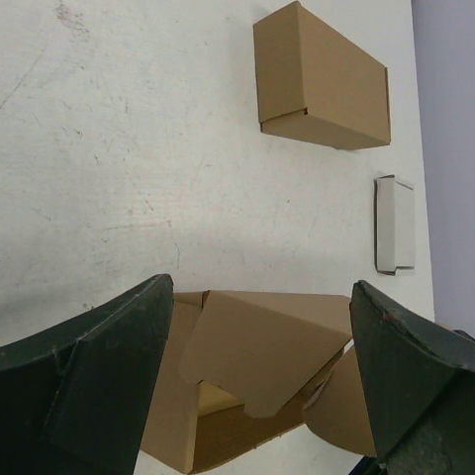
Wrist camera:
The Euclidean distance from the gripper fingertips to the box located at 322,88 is 10.0 inches.
